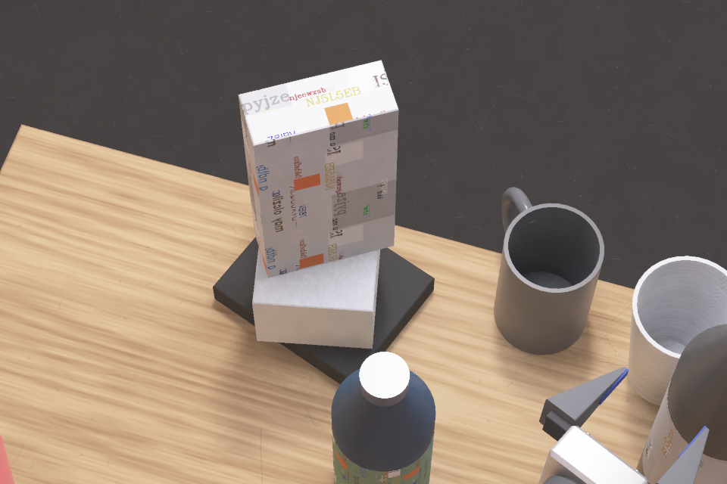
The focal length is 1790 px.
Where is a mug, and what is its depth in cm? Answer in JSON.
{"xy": [548, 262], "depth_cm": 129.5}
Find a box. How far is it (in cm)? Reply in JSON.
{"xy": [322, 167], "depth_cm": 110.3}
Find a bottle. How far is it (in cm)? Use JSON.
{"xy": [382, 424], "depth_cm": 108.7}
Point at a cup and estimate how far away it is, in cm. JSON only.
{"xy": [672, 318], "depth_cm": 126.1}
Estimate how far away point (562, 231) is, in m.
1.250
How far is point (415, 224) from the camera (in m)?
2.396
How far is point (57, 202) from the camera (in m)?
1.341
